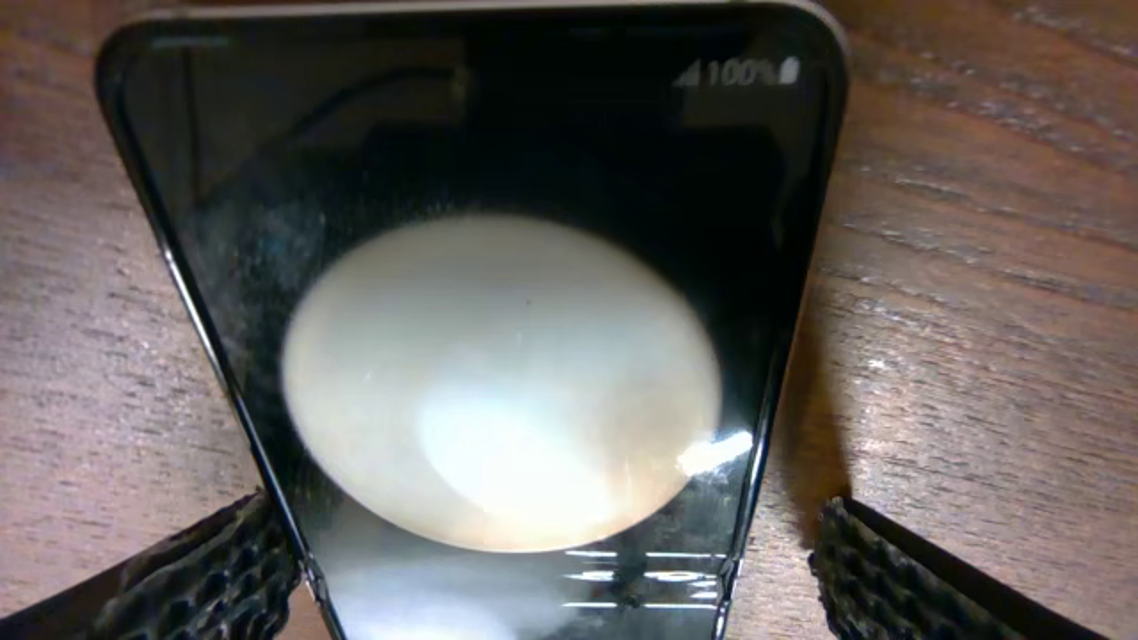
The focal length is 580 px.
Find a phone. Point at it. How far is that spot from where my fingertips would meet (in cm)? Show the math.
Where the fingertips would meet: at (565, 525), depth ≈ 9.5 cm
Phone: at (329, 125), depth ≈ 5.6 cm
Forward = object depth - fingertip depth = 5.6 - 9.5 = -3.9 cm
Right of the fingertips ≈ -2.3 cm
Down from the fingertips ≈ -5.3 cm
Straight-line distance = √(forward² + right² + down²) = √((-3.9)² + (-2.3)² + (-5.3)²) = 7.0 cm
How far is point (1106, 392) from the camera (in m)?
0.083
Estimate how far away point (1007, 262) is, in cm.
7.3
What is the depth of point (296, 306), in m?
0.065
